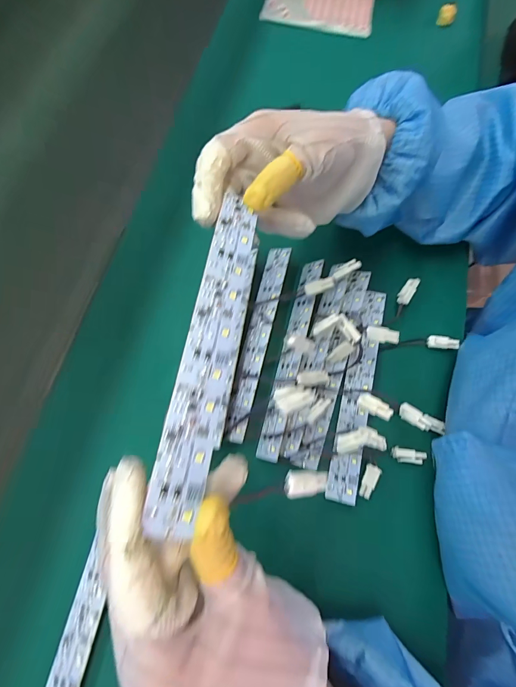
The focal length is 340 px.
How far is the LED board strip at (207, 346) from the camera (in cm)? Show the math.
Edge pixels: (248, 209), (165, 539)
True size ≈ 17.8 cm
Size in pixels = √((248 - 165)² + (539 - 209)²) = 340 px
Depth = focal length · true size / size in pixels = 340 · 17.8 / 340 = 17.8 cm
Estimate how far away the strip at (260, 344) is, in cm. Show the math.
Edge pixels: (279, 248), (230, 442)
True size ≈ 18.6 cm
Size in pixels = √((279 - 230)² + (442 - 248)²) = 200 px
Depth = focal length · true size / size in pixels = 340 · 18.6 / 200 = 31.6 cm
